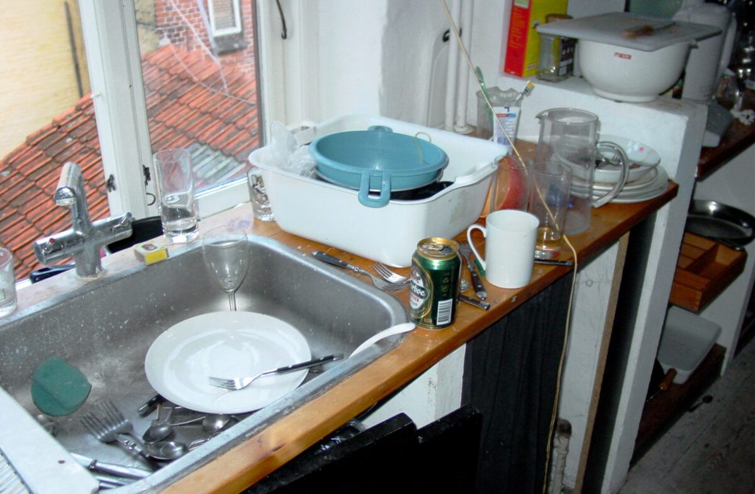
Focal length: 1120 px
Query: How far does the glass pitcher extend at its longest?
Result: 0.23 meters
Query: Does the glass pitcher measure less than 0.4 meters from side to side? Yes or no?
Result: yes
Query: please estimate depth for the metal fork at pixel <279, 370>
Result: 1.72 meters
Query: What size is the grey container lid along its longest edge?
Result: 0.35 meters
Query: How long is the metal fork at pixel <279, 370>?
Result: 0.21 meters
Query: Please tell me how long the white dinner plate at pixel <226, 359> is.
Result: 0.27 meters
